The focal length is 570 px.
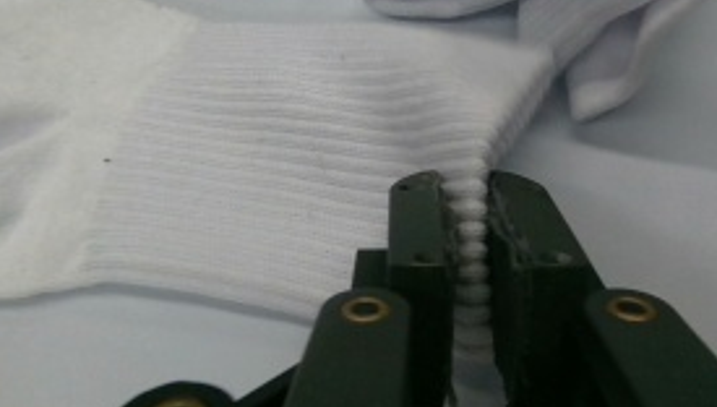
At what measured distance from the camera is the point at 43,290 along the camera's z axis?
0.389 feet

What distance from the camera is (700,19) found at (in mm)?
128

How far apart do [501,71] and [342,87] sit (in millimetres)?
34

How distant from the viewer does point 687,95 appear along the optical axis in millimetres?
120

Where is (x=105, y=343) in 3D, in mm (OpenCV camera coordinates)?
(-52, 29, 124)

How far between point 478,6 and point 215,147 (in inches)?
2.54

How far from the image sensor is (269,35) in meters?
0.14

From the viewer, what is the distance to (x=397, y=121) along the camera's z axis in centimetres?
11.2

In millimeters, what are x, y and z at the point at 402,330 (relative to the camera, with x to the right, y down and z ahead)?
(5, 14, 61)

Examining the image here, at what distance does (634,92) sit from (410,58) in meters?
0.05

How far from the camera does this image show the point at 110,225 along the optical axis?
121 mm

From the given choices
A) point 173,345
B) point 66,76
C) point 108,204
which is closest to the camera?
point 173,345

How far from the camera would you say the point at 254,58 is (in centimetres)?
13.7

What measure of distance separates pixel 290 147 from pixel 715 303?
89 mm

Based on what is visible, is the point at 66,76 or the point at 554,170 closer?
the point at 554,170

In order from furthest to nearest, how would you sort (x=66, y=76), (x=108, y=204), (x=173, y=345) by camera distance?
(x=66, y=76), (x=108, y=204), (x=173, y=345)

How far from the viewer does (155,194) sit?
0.404 ft

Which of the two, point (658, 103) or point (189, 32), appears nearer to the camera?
point (658, 103)

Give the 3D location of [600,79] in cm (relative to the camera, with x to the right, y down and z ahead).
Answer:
(5.1, -2.6, 11.4)

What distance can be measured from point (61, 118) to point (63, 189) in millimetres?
23

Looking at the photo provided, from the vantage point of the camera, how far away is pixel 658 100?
12.1 centimetres
